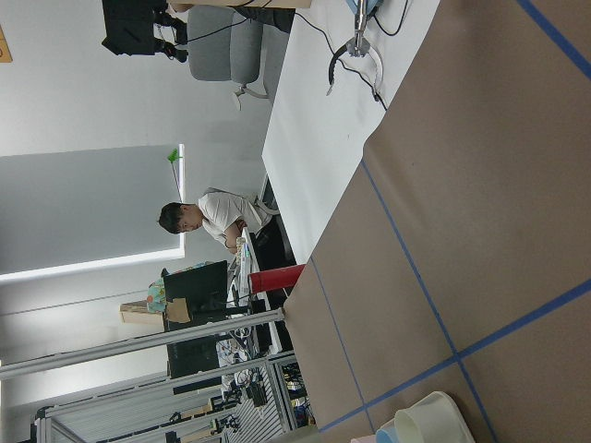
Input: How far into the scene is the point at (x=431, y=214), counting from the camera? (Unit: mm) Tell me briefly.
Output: From where the picture was taken, the point at (x=431, y=214) is about 661 millimetres away.
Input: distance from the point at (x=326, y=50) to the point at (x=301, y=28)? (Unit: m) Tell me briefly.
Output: distance from the point at (x=326, y=50) to the point at (x=301, y=28) is roughly 0.190 metres
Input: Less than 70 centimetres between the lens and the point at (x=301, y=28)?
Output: no
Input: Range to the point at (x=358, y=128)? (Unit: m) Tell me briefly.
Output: Seen from the camera, the point at (x=358, y=128) lies at a depth of 1.040 metres.
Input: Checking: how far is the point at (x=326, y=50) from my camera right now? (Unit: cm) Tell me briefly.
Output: Seen from the camera, the point at (x=326, y=50) lies at a depth of 114.2 centimetres.
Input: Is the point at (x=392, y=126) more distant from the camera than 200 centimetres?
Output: no
